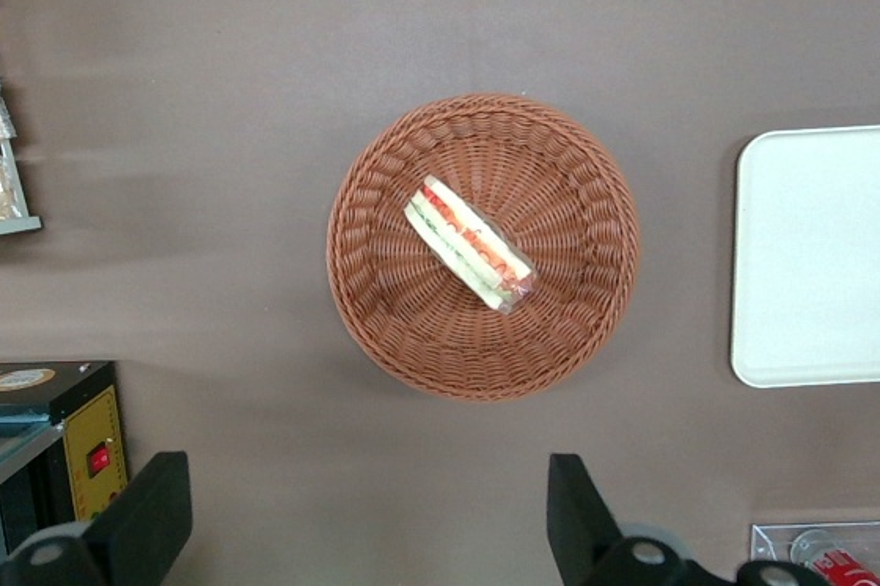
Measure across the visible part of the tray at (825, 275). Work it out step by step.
Actual size: about 26.6 cm
Opposite edges: (824, 129), (824, 384)
Size in pixels = 384 - 129 = 255 px
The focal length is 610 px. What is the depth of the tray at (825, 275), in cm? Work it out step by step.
Depth = focal length * actual size / size in pixels = 610 * 26.6 / 255 = 63.6 cm
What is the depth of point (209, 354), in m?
0.655
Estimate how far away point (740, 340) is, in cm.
63.8
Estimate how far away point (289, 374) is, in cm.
65.7
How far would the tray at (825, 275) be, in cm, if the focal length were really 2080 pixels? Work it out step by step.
Depth = focal length * actual size / size in pixels = 2080 * 26.6 / 255 = 217.0 cm
